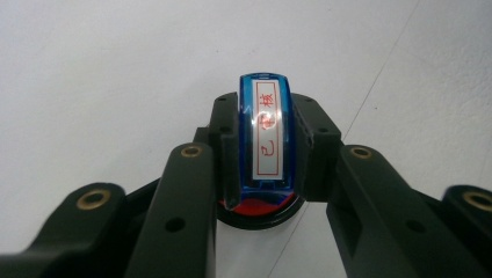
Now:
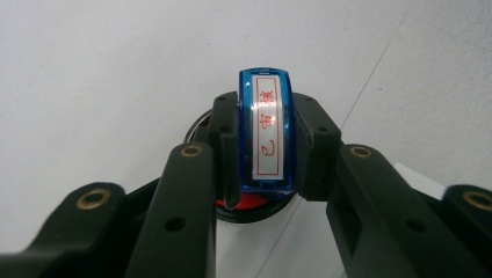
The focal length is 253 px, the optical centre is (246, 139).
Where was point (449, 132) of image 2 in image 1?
[434, 151]
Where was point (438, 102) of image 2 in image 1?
[424, 124]
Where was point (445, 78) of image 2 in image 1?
[429, 103]
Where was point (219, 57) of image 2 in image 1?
[228, 65]
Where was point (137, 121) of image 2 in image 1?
[142, 121]
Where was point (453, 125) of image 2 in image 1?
[437, 145]
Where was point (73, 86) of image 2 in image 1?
[72, 79]
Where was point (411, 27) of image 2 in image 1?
[400, 55]
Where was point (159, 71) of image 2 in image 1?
[167, 72]
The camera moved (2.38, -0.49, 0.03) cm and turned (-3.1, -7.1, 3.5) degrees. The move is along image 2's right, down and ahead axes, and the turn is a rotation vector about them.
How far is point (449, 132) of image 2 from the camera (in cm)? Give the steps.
Match in image 1: (434, 151)
Lens distortion: small
With the camera's turn undone = (434, 151) rotated by (3.1, 7.1, -3.5) degrees = (488, 124)
Parallax in x = 488 - 449 = 39 px
Pixels from centre = 488 - 246 = 242 px
Depth = (focal length × move right - pixels from centre × move ahead) / parallax = (253 × 2.38 - 242 × 0.03) / 39 = (602.14 - 7.26) / 39 = 594.88 / 39 = 15.3 cm
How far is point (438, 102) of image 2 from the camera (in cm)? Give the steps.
Match in image 1: (424, 124)
Lens distortion: small
With the camera's turn undone = (424, 124) rotated by (3.1, 7.1, -3.5) degrees = (475, 95)
Parallax in x = 475 - 438 = 37 px
Pixels from centre = 475 - 246 = 229 px
Depth = (focal length × move right - pixels from centre × move ahead) / parallax = (253 × 2.38 - 229 × 0.03) / 37 = (602.14 - 6.87) / 37 = 595.27 / 37 = 16.1 cm
